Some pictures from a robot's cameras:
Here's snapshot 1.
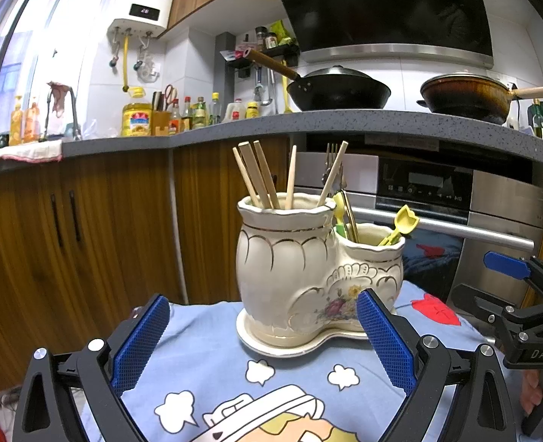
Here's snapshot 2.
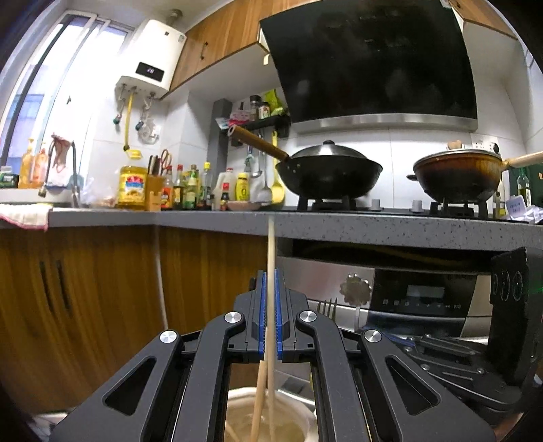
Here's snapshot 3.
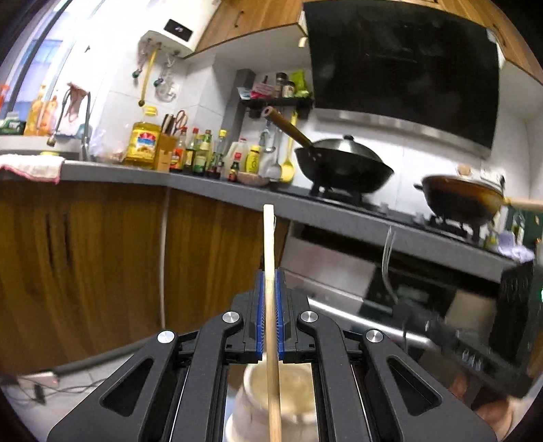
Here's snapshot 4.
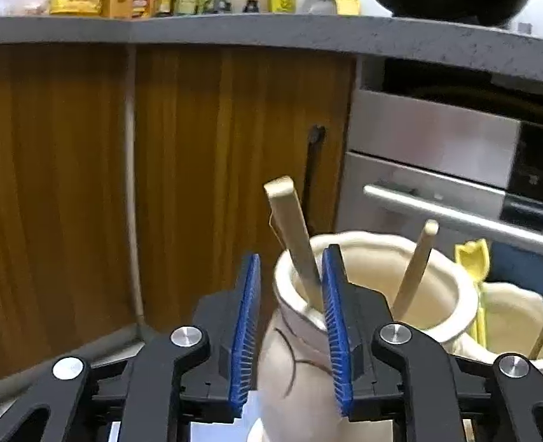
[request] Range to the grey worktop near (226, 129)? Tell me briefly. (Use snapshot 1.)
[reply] 0.556 meters or so.
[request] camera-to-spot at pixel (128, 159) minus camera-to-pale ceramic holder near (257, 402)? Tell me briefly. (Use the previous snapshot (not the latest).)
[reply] Approximately 0.719 meters.
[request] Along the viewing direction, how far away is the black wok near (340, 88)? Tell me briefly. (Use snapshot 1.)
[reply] 0.572 meters, roughly.
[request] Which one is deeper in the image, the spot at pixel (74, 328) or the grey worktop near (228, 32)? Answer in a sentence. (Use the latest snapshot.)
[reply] It's the spot at pixel (74, 328).
